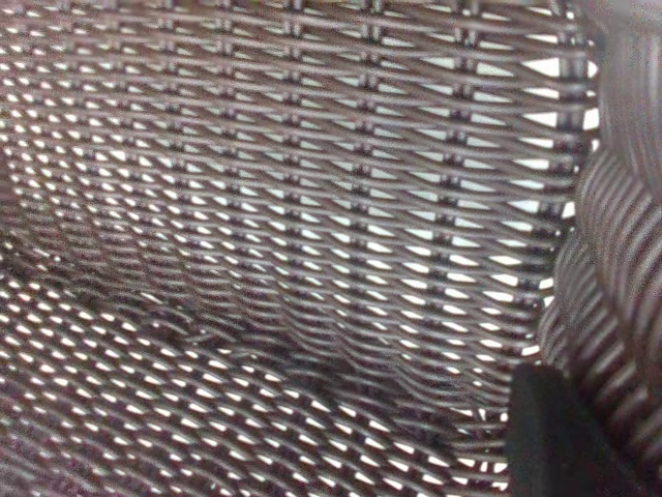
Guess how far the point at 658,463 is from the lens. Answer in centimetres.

10.6

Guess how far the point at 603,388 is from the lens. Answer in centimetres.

12.2

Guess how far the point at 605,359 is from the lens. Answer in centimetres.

12.0

